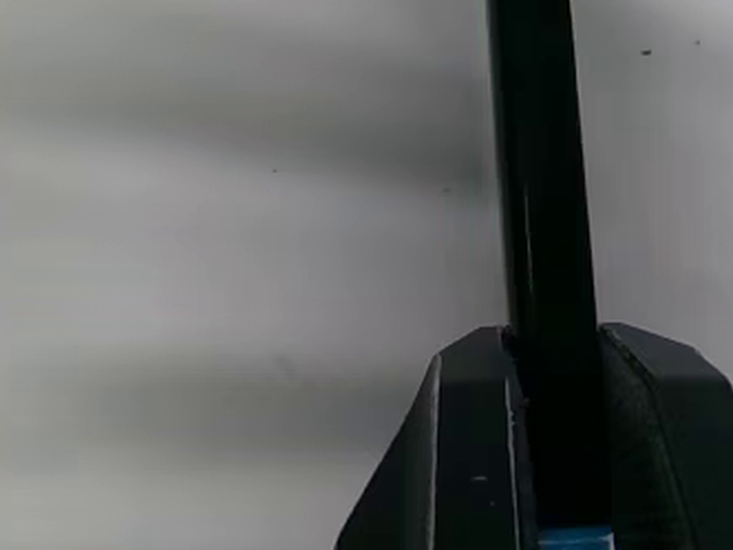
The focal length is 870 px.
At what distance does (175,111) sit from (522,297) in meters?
0.071

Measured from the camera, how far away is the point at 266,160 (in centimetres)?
14.3

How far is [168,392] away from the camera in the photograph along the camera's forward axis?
0.133m

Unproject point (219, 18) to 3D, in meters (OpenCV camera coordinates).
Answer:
(-0.024, -0.041, 0.144)

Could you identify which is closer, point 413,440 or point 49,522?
point 413,440

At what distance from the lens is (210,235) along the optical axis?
0.454 feet

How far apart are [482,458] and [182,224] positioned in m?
0.082

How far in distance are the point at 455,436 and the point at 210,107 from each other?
87mm

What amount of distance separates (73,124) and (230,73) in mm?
26

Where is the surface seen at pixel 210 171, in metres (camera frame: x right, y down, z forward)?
(-0.024, -0.016, 0.140)

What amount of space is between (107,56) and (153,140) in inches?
0.57

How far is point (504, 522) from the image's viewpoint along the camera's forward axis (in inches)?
2.47

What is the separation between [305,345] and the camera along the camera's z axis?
0.140 m

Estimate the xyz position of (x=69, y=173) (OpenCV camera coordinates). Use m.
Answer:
(-0.044, -0.015, 0.133)

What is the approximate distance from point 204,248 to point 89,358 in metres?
0.024

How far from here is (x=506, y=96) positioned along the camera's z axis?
0.098 m

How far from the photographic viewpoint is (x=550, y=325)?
0.303 ft

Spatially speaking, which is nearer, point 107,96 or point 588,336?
point 588,336

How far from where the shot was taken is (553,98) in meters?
0.097

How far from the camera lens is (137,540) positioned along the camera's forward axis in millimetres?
127
